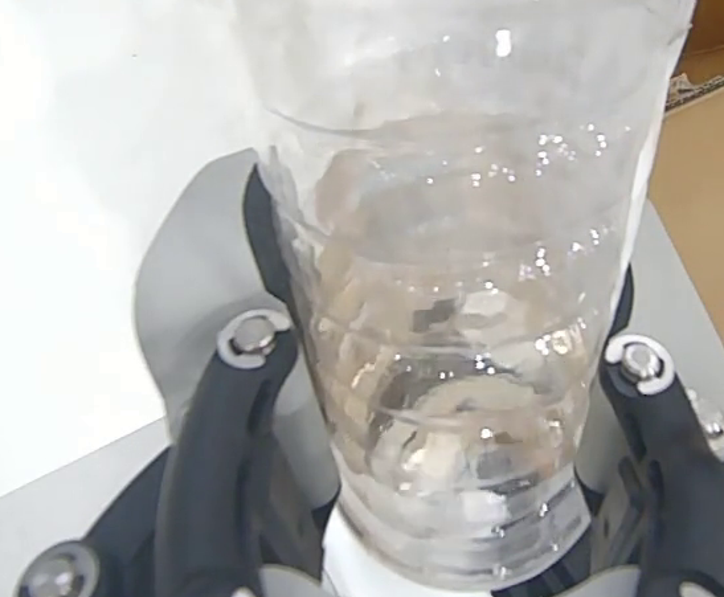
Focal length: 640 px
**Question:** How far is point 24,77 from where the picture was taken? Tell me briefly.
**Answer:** Around 14.5 inches.

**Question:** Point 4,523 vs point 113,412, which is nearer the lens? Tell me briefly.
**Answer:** Point 113,412 sits closer.

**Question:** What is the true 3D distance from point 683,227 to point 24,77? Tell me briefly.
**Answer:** The distance is about 14.4 inches.

